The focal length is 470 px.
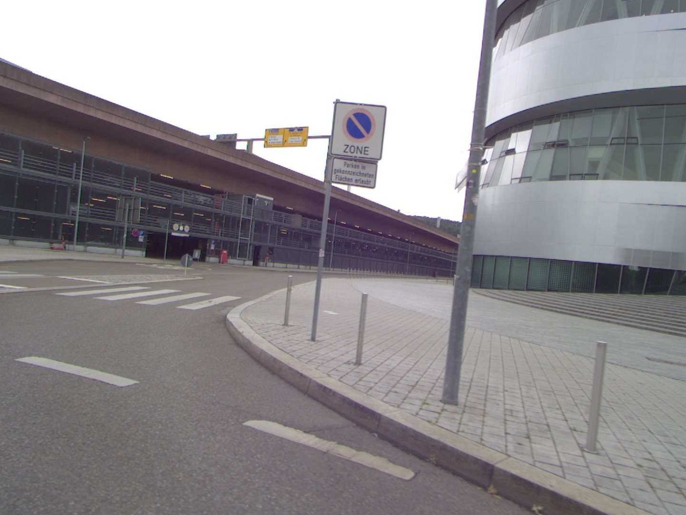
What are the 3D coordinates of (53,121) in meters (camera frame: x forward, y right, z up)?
(38.94, -23.51, 10.60)

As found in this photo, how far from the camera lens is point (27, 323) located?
747 centimetres

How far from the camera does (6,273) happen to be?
50.3ft

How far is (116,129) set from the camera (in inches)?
1601

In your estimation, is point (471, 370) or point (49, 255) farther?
point (49, 255)

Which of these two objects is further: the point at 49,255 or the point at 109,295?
the point at 49,255

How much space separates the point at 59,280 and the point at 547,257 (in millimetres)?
44237

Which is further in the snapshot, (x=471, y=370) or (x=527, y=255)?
(x=527, y=255)

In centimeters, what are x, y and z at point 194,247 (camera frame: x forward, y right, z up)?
(5744, -1802, 108)

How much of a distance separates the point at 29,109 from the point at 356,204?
45694 mm

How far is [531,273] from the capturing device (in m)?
48.3

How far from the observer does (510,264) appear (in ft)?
166

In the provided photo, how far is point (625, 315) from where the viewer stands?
26.0m

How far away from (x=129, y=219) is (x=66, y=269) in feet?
47.0

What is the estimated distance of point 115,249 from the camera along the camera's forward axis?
1517 inches

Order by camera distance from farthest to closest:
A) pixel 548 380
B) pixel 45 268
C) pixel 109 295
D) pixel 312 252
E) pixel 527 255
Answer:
pixel 312 252 → pixel 527 255 → pixel 45 268 → pixel 109 295 → pixel 548 380

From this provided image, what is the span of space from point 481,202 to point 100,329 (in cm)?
617

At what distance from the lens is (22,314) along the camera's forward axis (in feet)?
26.9

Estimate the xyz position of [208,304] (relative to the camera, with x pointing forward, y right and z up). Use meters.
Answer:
(12.35, -3.53, -1.19)

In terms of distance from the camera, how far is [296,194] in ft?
219

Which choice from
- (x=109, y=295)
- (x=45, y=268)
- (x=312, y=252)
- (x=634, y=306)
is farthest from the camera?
(x=312, y=252)

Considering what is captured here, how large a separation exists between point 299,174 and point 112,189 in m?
26.2

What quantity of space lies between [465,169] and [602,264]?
45.6m
